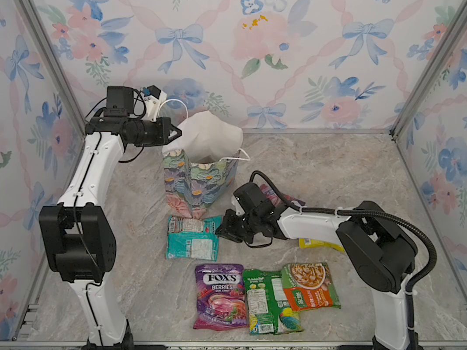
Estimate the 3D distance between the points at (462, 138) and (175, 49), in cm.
88.6
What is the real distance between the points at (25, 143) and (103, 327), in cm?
57.6
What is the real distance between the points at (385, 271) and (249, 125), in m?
0.820
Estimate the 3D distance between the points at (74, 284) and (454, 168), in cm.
105.0
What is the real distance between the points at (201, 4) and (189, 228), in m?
0.637
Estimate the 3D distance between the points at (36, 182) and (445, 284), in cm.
118.3
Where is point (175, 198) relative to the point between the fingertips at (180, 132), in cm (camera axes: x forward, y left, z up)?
9.9, 2.8, -18.8
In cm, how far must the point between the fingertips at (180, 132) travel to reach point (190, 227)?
27.5
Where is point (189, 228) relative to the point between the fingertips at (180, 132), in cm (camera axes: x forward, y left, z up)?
5.5, -1.8, -27.0
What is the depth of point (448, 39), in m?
0.951
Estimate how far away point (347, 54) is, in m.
1.033
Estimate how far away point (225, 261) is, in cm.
91.4
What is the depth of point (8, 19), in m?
0.838
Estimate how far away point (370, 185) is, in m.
1.078
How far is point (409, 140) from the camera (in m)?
1.202
